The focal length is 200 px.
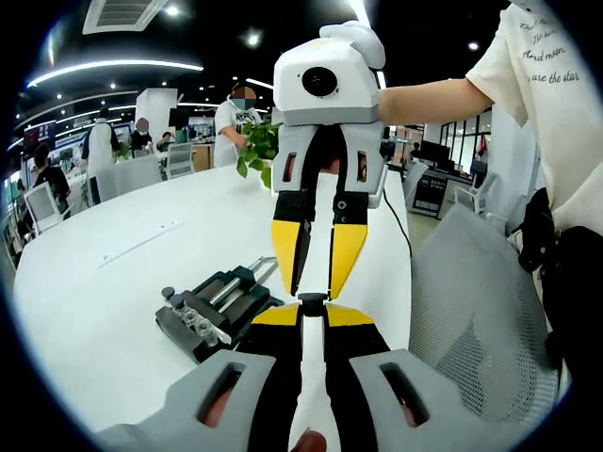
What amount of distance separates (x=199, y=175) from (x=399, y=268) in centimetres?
109.9

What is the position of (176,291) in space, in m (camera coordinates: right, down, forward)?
(-0.219, 0.120, 0.260)

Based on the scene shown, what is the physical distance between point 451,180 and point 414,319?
2644 millimetres

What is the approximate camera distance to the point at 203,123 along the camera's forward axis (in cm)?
456.4

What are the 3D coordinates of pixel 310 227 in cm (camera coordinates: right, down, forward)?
(0.1, 0.6, 14.5)

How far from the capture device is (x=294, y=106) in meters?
0.130

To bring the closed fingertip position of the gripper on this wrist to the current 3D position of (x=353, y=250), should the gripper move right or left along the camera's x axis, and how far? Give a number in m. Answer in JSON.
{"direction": "right", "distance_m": 0.024}

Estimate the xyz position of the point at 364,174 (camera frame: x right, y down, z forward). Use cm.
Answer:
(3.9, -3.1, 13.5)

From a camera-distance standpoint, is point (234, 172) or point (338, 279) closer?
point (338, 279)

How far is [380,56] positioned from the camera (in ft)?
0.341

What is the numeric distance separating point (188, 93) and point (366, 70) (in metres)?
5.832

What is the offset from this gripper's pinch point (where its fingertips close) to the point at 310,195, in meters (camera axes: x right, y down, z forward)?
(-0.003, -0.076, 0.029)

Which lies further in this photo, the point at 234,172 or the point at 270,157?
the point at 234,172

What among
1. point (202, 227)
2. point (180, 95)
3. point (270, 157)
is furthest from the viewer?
point (180, 95)

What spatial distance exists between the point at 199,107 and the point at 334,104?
237.59 inches

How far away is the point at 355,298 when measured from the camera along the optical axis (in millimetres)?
298

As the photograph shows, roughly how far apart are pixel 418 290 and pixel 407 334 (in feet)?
0.346

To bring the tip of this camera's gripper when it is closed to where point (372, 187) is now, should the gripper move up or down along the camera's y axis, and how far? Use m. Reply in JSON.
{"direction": "up", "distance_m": 0.079}

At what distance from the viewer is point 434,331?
0.674 ft

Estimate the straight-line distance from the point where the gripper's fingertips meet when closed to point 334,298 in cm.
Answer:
1.5

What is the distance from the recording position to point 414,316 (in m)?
0.265

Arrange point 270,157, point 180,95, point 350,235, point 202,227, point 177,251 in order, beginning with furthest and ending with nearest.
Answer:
point 180,95
point 270,157
point 202,227
point 177,251
point 350,235

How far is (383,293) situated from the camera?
30.8 centimetres

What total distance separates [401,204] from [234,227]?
629 mm

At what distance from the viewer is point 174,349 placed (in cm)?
16.7

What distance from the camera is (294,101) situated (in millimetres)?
125

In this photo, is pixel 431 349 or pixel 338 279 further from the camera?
pixel 431 349
